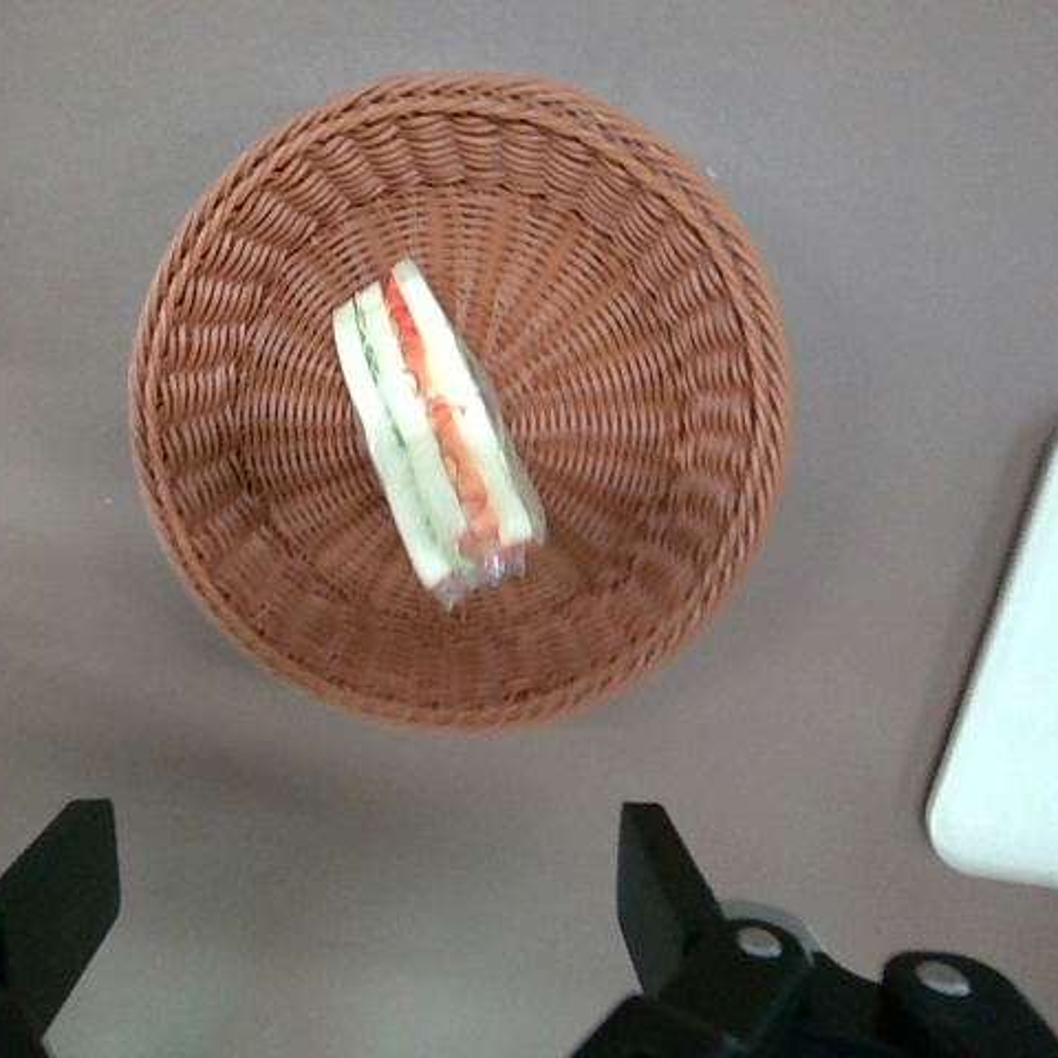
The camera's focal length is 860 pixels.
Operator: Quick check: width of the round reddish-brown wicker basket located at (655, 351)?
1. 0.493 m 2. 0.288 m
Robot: 2. 0.288 m
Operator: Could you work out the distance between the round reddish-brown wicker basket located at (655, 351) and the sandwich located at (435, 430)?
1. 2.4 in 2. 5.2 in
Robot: 2. 5.2 in
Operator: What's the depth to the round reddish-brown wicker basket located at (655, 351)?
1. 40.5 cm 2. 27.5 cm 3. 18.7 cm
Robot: 1. 40.5 cm
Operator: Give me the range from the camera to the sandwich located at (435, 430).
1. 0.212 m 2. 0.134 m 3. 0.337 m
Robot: 3. 0.337 m
